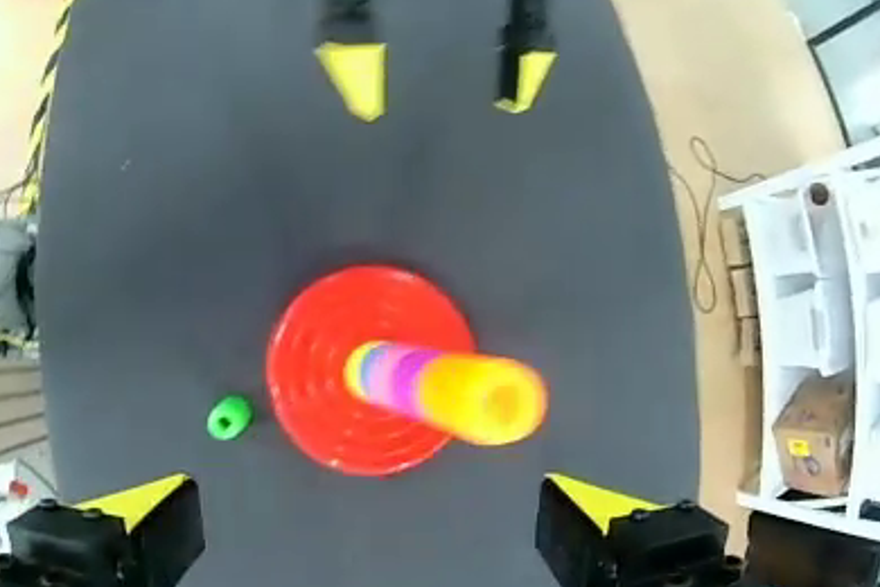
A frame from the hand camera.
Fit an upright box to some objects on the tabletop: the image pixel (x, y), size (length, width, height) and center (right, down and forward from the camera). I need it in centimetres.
1. green ring: [231, 416], [2.9, 2.6, 5.6], [-15.7, 9.1, 33.0] cm

